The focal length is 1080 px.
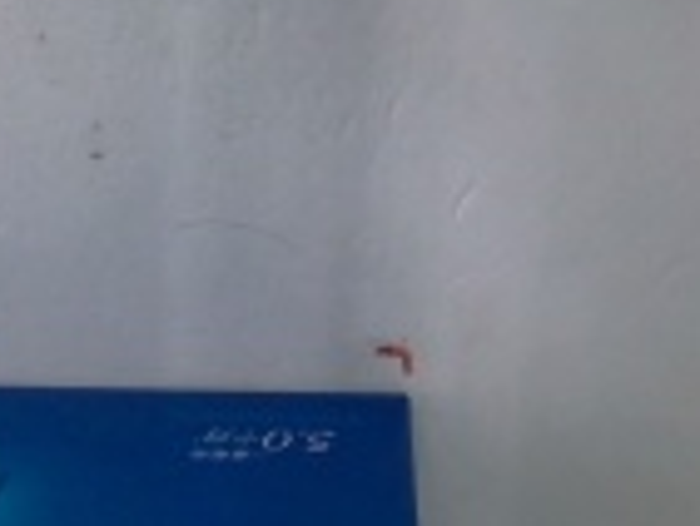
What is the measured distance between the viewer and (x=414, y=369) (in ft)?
0.944

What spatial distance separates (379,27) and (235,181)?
5.3 cm

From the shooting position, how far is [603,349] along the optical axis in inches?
11.22

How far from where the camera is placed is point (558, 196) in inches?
10.75

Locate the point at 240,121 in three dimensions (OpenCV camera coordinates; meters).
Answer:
(-0.027, -0.036, 0.268)

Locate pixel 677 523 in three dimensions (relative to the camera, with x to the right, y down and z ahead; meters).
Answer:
(0.090, 0.071, 0.300)

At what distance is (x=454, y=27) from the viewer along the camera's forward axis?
0.261 m

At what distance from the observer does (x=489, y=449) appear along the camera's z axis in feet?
0.965

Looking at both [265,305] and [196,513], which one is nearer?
[196,513]

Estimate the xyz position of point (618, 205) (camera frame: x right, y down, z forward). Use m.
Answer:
(0.068, -0.015, 0.273)

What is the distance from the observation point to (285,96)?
266mm

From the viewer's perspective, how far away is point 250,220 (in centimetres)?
27.6

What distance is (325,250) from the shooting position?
0.278 meters

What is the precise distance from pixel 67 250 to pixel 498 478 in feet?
0.428

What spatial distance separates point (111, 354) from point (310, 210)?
0.217 feet

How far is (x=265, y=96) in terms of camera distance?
0.874 feet

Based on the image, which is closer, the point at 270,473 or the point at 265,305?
the point at 270,473

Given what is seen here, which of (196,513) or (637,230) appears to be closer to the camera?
(196,513)

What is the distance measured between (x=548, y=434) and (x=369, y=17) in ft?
0.396

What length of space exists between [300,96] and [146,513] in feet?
0.345

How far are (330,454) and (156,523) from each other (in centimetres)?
4.7
